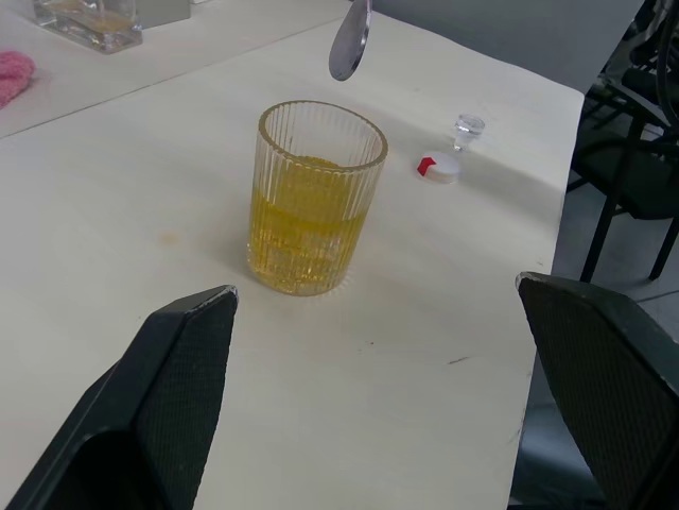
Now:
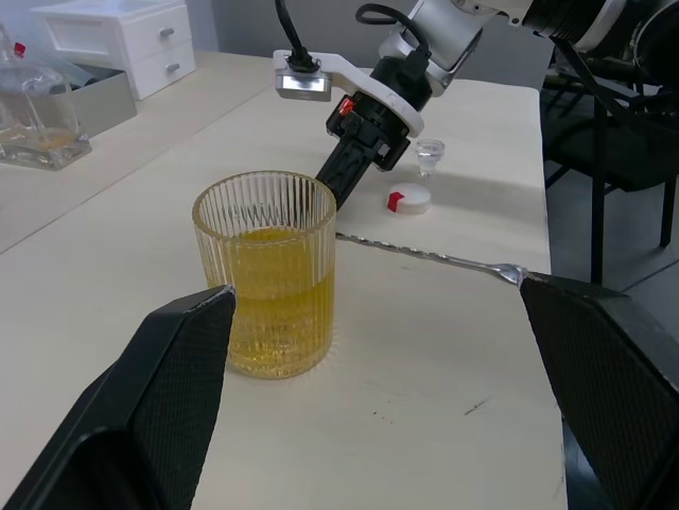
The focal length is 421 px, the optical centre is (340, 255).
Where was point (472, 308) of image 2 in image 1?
[474, 279]
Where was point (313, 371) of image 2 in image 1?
[323, 296]
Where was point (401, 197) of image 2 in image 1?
[433, 163]
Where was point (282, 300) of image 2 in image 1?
[319, 224]
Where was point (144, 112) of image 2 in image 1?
[199, 16]
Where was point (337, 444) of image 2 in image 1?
[335, 361]
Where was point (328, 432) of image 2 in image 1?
[328, 349]
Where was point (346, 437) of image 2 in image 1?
[343, 357]
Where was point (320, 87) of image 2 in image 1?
moved
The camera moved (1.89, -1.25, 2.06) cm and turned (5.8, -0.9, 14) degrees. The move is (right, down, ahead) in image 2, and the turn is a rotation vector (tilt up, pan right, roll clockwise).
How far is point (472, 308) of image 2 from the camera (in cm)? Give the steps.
Match in image 1: (474, 279)
Lens distortion: small
Without the rotation = (474, 279) rotated by (-5.8, 0.9, -14) degrees = (489, 287)
Parallax in y = 287 - 308 = -21 px
Pixels from centre = 287 - 255 = 32 px
Depth = (focal length * move down - pixels from centre * move ahead) / parallax = (421 * (-1.25) - 32 * 2.06) / (-21) = (-526.25 - 65.92) / (-21) = -592.17 / (-21) = 28.2 cm
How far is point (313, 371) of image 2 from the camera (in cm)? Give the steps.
Match in image 1: (323, 296)
Lens distortion: small
Without the rotation = (323, 296) rotated by (-5.8, 0.9, -14) degrees = (345, 341)
Parallax in x = 345 - 313 = 32 px
Pixels from centre = 345 - 340 = 5 px
Depth = (focal length * move right - pixels from centre * move ahead) / parallax = (421 * 1.89 - 5 * 2.06) / 32 = (795.69 - 10.3) / 32 = 785.39 / 32 = 24.5 cm
